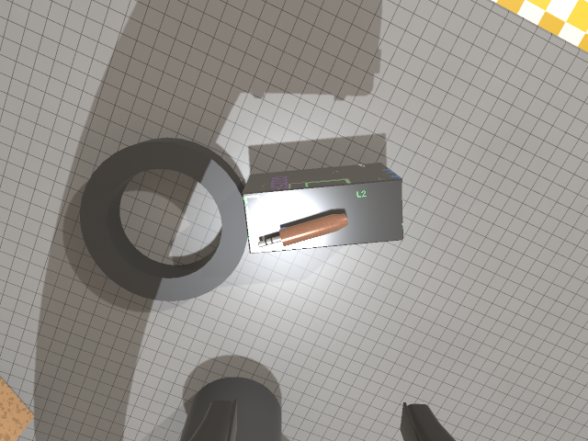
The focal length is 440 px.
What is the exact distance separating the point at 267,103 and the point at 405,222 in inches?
5.11

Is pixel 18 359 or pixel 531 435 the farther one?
pixel 531 435

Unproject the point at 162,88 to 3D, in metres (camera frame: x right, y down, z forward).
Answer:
(-0.087, -0.087, 0.292)

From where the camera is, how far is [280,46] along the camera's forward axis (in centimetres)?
28.6

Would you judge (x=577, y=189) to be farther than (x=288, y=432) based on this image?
No

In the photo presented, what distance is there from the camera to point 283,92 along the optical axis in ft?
0.96

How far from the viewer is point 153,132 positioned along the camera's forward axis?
300 millimetres

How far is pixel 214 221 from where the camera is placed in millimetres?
318

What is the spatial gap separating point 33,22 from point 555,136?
353 mm

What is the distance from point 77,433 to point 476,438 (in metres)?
0.34

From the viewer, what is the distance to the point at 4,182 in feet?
1.01

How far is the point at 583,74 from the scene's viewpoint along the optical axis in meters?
0.29

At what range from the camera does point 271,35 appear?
284 mm

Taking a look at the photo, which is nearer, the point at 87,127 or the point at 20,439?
the point at 87,127

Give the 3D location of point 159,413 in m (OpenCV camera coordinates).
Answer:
(-0.111, 0.159, 0.363)

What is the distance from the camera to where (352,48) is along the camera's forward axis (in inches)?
11.31

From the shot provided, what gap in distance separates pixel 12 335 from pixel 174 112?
216 millimetres
